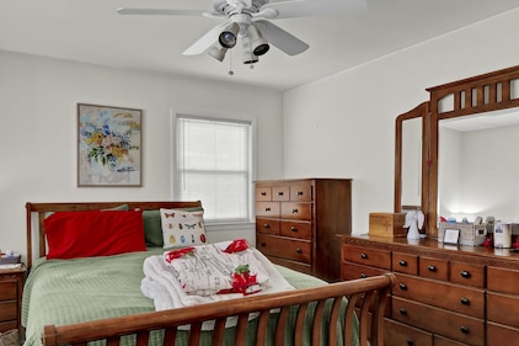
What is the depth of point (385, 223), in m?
3.268
